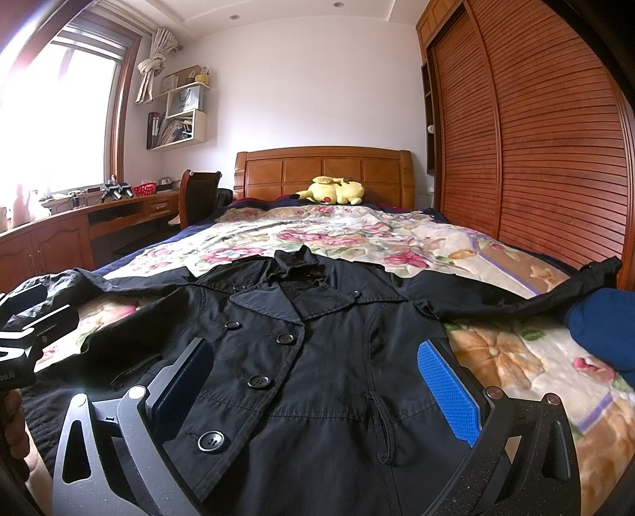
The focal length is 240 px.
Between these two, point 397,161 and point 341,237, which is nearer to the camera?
point 341,237

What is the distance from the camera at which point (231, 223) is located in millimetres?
1321

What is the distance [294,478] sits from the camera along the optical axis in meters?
0.12

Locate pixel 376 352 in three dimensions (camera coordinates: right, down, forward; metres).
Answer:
(0.074, 0.098, 0.277)

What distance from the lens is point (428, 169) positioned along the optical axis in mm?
1704

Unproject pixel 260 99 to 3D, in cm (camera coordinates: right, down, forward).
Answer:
(-45.9, -144.7, 165.6)

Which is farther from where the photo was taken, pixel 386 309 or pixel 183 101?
pixel 183 101

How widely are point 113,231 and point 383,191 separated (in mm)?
1852

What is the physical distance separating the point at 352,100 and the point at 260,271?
5.990 feet

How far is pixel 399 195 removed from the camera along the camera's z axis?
1723mm

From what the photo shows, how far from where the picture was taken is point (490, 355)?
0.24 metres

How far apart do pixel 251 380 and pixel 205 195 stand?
56.19 inches

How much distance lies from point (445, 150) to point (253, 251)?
1376 mm

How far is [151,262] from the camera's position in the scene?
655mm

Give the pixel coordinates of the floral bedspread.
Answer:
[357,234]

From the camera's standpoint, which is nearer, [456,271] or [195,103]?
[456,271]

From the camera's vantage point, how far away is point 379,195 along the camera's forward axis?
1.73m

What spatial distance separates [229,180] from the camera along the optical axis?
1888 mm
